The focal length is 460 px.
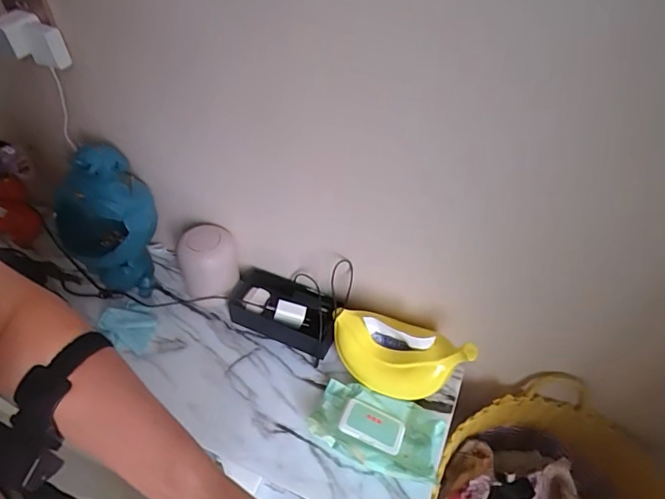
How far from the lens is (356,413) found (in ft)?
2.34

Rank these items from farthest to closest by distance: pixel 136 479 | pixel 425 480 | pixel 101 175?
pixel 101 175, pixel 425 480, pixel 136 479

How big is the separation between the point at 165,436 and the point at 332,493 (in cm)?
38.3

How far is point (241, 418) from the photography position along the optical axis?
2.394 ft

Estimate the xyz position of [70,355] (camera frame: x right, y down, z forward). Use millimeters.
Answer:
(-217, 87, 384)

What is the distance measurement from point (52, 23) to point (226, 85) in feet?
1.03

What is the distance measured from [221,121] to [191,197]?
0.690 ft

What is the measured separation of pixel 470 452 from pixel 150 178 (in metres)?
0.74

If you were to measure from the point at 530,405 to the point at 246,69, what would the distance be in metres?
0.70

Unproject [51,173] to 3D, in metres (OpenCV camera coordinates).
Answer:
(-0.558, -0.150, 0.925)

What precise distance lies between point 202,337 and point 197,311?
0.06 m

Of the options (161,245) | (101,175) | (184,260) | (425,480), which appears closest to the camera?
(425,480)

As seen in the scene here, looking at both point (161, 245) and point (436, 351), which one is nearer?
point (436, 351)

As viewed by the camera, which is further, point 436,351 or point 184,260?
point 184,260

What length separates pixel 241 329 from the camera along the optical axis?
2.773 ft

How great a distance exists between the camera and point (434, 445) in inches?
26.41

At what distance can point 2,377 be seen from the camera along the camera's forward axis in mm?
380

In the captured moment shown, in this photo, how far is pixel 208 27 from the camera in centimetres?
50.0

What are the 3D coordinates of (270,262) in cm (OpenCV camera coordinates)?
(-11.4, 2.3, 85.0)

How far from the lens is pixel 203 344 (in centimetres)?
81.6

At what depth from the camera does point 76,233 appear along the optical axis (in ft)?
2.70

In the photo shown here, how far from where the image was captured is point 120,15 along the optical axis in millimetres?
596

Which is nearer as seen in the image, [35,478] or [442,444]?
[35,478]
